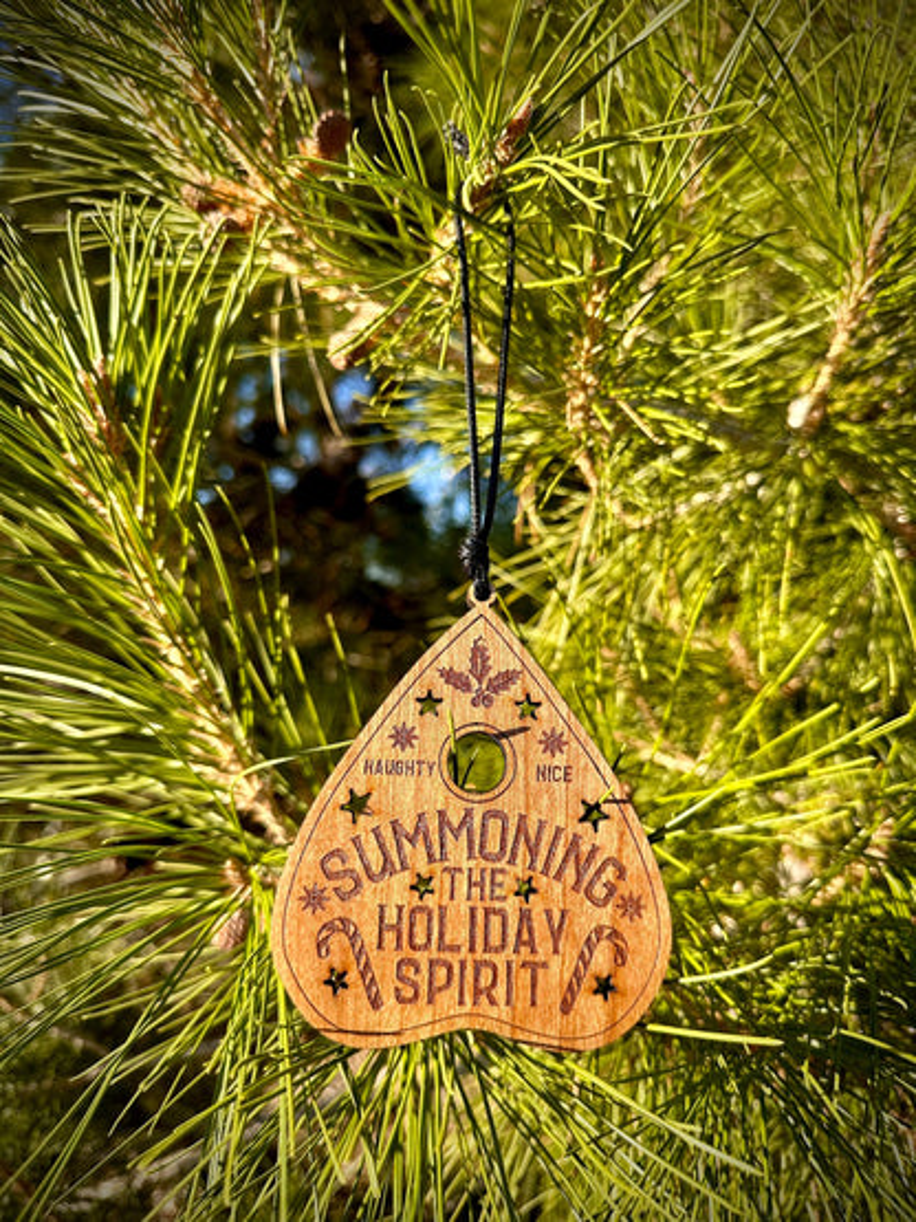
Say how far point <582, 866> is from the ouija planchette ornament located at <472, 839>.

2.1 centimeters

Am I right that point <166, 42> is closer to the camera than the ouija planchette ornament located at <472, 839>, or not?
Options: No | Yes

No

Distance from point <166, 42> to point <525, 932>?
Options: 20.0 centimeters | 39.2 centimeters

20.0 centimeters

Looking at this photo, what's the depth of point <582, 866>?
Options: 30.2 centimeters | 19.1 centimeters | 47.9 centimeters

30.2 centimeters

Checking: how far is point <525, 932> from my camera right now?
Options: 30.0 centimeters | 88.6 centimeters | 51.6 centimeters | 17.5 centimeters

30.0 centimeters

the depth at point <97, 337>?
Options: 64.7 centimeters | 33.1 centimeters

33.1 centimeters

